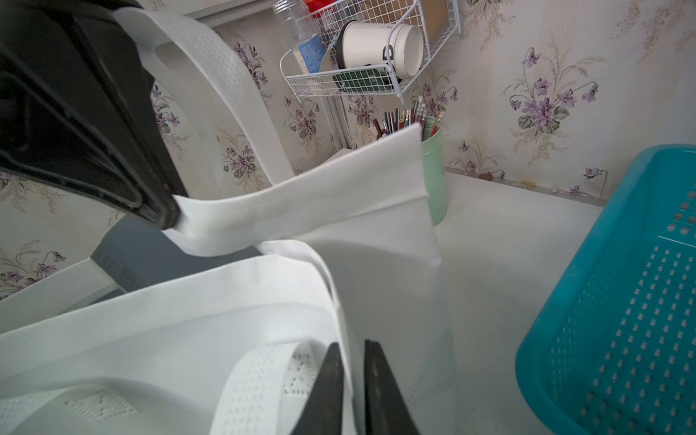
1. To come at the green pencil cup at <431, 145> from its side facing away from the gripper, should you approach it from its left or right, in the camera's view?
right
2. Should an alarm that triggers when the green pencil cup at <431, 145> is left of the gripper in the camera view stay silent?
yes
